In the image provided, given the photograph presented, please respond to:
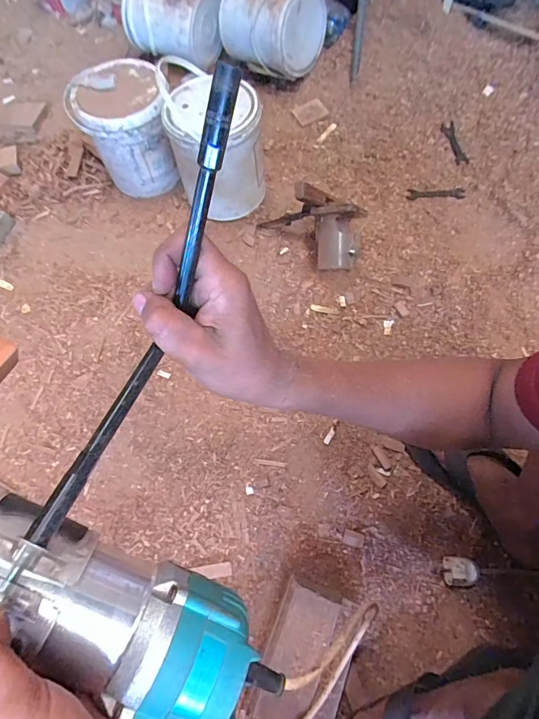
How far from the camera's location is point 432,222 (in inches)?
36.44

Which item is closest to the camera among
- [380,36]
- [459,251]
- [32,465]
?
[32,465]

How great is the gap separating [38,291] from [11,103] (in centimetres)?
72.6

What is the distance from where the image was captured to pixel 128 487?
0.694 metres

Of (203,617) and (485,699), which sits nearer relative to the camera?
(203,617)

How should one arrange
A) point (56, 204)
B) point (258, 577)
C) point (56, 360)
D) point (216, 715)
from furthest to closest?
point (56, 204) > point (56, 360) > point (258, 577) > point (216, 715)

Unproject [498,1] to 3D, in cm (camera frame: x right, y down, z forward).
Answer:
(68.4, -106.7, 125.1)

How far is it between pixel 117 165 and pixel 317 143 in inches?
19.40

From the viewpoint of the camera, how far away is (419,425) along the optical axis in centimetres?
35.4

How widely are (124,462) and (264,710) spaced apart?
1.324 ft

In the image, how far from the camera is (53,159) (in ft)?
3.375

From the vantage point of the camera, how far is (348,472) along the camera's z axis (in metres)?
0.681

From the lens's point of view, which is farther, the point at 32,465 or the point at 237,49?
the point at 237,49

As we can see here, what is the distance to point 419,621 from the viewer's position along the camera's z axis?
0.592 meters

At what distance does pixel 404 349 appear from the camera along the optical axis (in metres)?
0.782

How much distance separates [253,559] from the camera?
0.634 meters

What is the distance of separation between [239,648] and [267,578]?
1.452ft

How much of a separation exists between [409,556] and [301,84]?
47.65 inches

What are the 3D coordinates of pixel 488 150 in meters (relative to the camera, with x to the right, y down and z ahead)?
(0.541, -0.516, 1.035)

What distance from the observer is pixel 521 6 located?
1.270 m

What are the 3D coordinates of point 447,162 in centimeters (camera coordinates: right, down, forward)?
(43.0, -47.5, 101.3)

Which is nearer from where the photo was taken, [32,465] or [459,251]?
[32,465]

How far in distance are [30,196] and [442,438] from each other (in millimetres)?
1063
